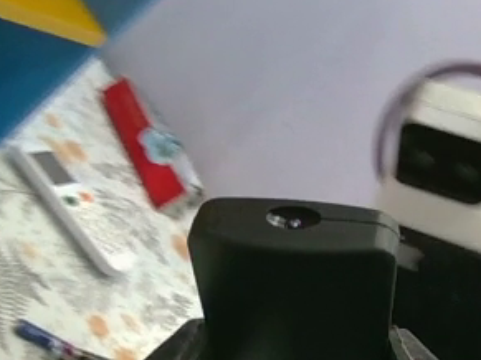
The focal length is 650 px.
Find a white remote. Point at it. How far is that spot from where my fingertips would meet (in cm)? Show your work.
Where the fingertips would meet: at (300, 340), depth: about 14.9 cm
White remote: at (63, 194), depth: about 56.0 cm
Forward = object depth - fingertip depth = 56.0 - 14.9 = 41.1 cm
Right of the fingertips: about -20.8 cm
Down from the fingertips: about -7.7 cm
Distance = sqrt(forward^2 + right^2 + down^2) = sqrt(41.1^2 + (-20.8)^2 + (-7.7)^2) = 46.7 cm
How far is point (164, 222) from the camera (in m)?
0.748
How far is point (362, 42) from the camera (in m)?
0.836
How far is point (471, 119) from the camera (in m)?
0.243
